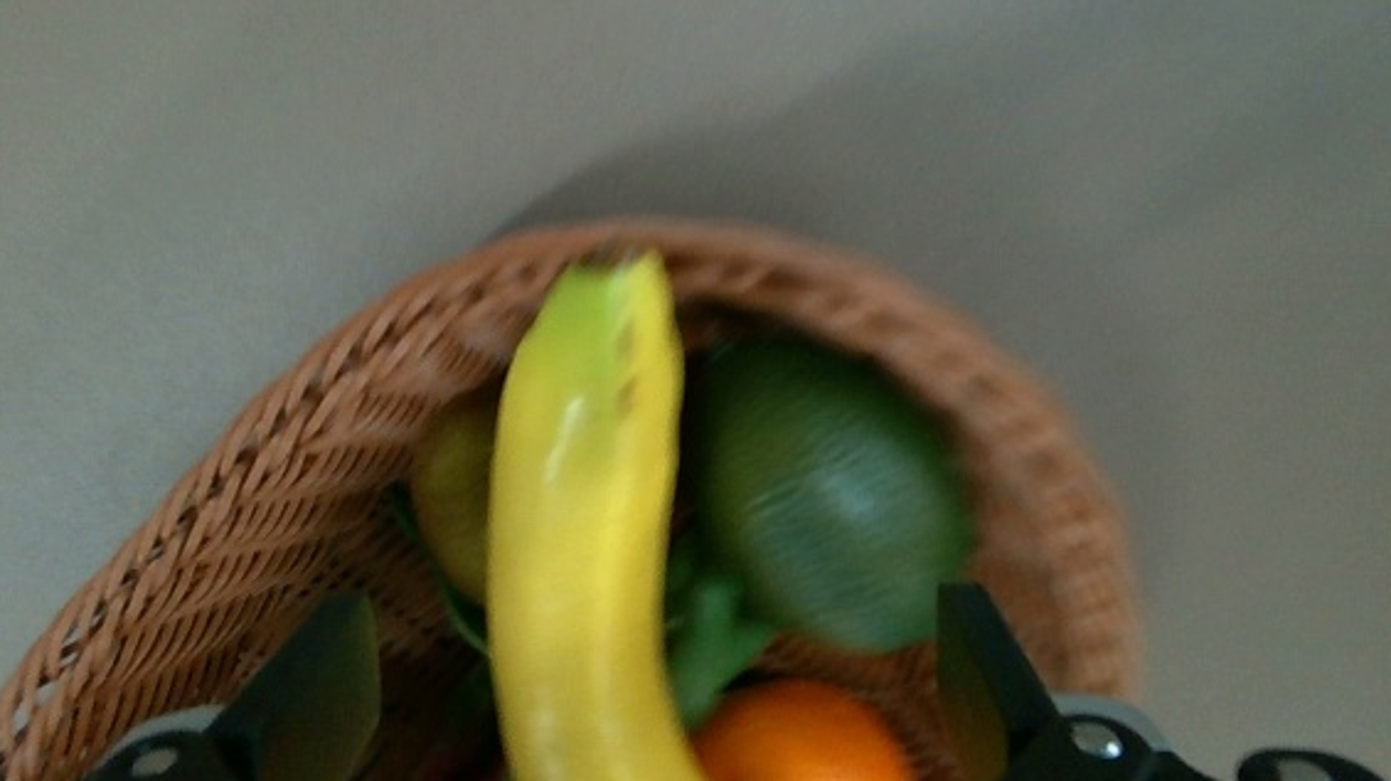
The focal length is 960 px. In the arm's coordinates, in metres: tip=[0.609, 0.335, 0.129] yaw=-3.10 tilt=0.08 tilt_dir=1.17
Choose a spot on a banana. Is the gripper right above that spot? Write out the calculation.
Banana: at (601, 760)
Where the gripper would land: (676, 483)
Gap right in the image ≈ -0.016 m
Gap up in the image ≈ -0.057 m
Image right, in the arm's axes = (cos(yaw), sin(yaw)) = (cos(-3.10), sin(-3.10)) = (-0.999, -0.042)
Image up, in the arm's axes = (-sin(yaw), cos(yaw)) = (0.042, -0.999)
Move = gap right × image right + gap up × image up = -0.016 × (-0.999, -0.042) + (-0.057) × (0.042, -0.999) = (0.014, 0.058) m
Goal = tip + move = (0.609, 0.335) + (0.014, 0.058) = (0.623, 0.393) m
Distance to move = √(0.014² + 0.058²) = 0.060 m
Lined up (within 0.02 m)? 0.060 ≥ 0.02, so no
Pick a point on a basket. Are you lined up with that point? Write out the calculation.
Basket: at (279, 523)
Where the gripper would land: (676, 483)
Gap right in the image ≈ -0.109 m
Gap up in the image ≈ -0.026 m
Image right, in the arm's axes = (cos(yaw), sin(yaw)) = (cos(-3.10), sin(-3.10)) = (-0.999, -0.042)
Image up, in the arm's axes = (-sin(yaw), cos(yaw)) = (0.042, -0.999)
Move = gap right × image right + gap up × image up = -0.109 × (-0.999, -0.042) + (-0.026) × (0.042, -0.999) = (0.108, 0.031) m
Goal = tip + move = (0.609, 0.335) + (0.108, 0.031) = (0.717, 0.366) m
Distance to move = √(0.108² + 0.031²) = 0.112 m
Lined up (within 0.02 m)? 0.112 ≥ 0.02, so no
